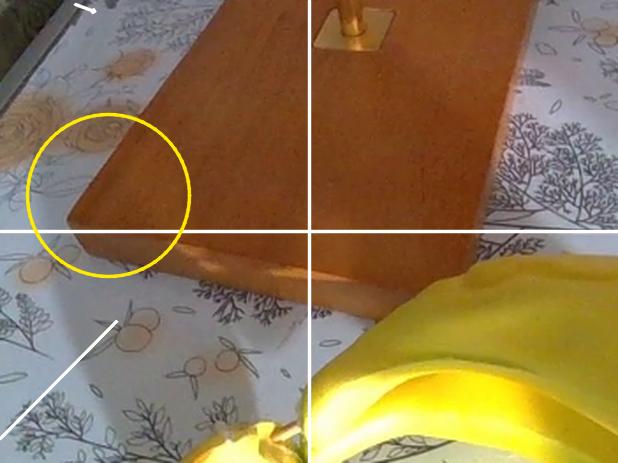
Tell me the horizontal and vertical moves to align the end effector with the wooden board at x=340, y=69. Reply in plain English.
Move 8 millimetres to the right and 7 millimetres up to align with the wooden board at x=340, y=69.
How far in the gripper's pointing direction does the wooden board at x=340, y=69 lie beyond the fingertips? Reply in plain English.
That'd be 162 millimetres.
